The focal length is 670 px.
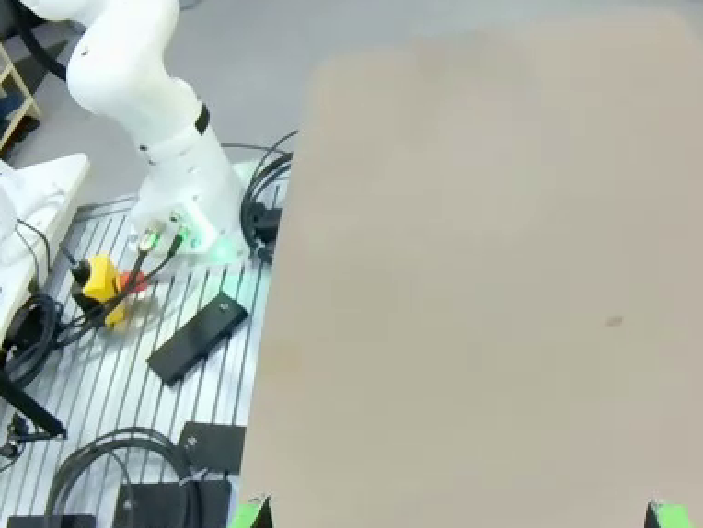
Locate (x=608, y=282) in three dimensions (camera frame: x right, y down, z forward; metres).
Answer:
(0.249, 0.015, 0.617)

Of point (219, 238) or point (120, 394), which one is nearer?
point (120, 394)

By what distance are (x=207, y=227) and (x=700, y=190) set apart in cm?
69.3

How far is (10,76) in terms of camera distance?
3.374m

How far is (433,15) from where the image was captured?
2.864 meters

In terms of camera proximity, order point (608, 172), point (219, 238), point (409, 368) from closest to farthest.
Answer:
1. point (409, 368)
2. point (608, 172)
3. point (219, 238)

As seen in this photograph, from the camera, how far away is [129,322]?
983 millimetres

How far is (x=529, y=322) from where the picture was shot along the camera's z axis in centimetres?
61.2

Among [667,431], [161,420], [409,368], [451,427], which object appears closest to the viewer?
[667,431]

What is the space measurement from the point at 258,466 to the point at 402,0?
113.21 inches

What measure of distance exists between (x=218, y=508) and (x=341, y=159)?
0.458 m

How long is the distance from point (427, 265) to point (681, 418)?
0.993ft

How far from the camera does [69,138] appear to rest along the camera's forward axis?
10.263 ft

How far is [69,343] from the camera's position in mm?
945

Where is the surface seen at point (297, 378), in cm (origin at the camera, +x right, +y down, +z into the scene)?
(-5.4, 11.0, 64.3)

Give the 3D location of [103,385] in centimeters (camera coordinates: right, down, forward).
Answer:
(-36.1, 16.8, 91.3)

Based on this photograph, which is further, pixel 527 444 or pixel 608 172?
pixel 608 172

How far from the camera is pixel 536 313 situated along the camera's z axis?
617mm

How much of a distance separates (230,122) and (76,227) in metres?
1.591

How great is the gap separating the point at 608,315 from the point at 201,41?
10.488 feet

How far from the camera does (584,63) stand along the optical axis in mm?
881

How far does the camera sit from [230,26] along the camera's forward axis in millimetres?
3375

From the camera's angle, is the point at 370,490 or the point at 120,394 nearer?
the point at 370,490
